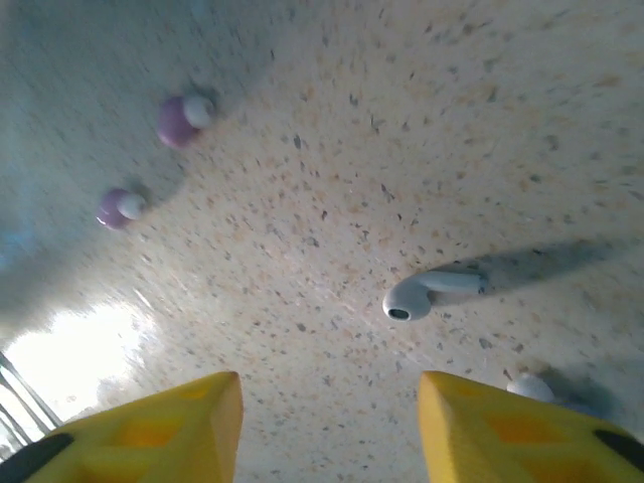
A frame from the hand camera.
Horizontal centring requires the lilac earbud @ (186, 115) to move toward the right.
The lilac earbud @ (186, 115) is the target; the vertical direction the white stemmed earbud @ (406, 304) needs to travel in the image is up.
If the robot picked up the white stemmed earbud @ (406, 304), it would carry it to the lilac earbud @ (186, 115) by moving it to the left in the frame.
